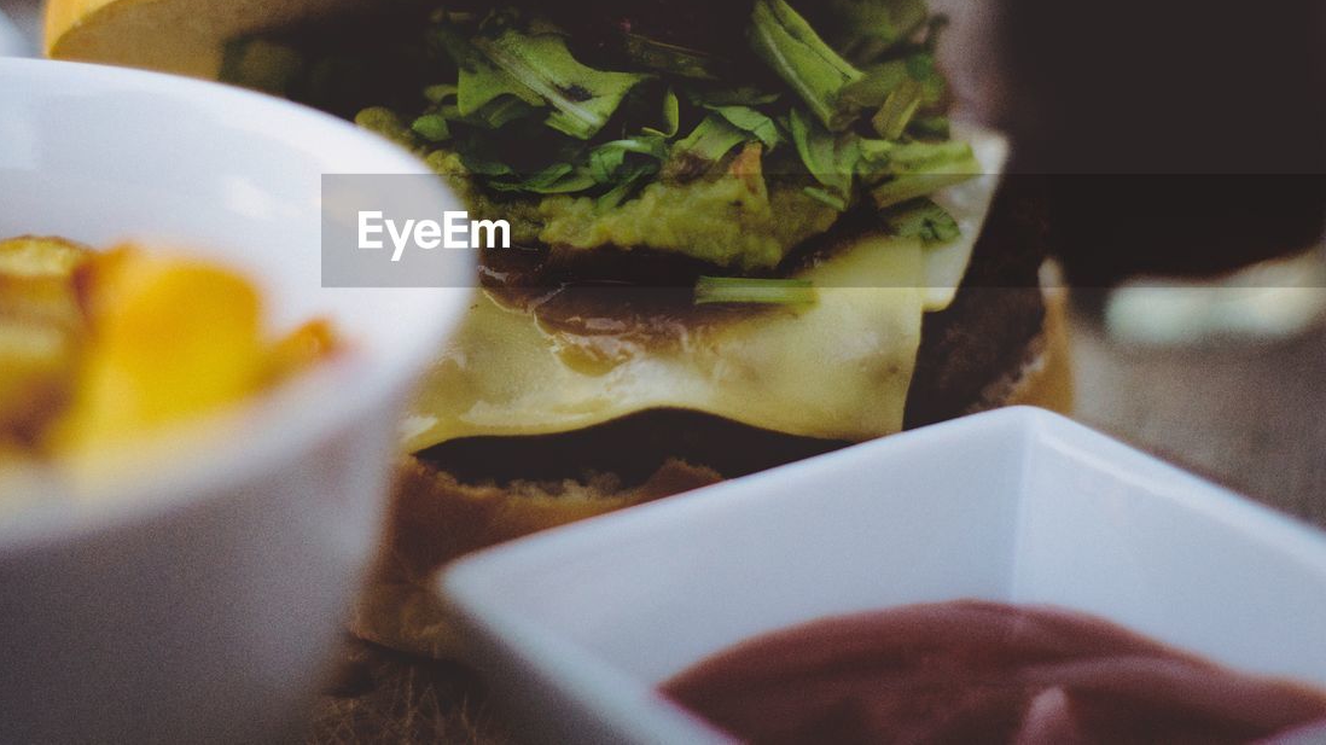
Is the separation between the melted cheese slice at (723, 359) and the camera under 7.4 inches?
no
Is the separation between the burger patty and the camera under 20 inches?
yes
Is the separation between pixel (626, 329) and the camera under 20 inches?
yes
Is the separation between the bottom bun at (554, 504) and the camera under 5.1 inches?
no
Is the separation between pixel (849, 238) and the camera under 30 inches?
yes
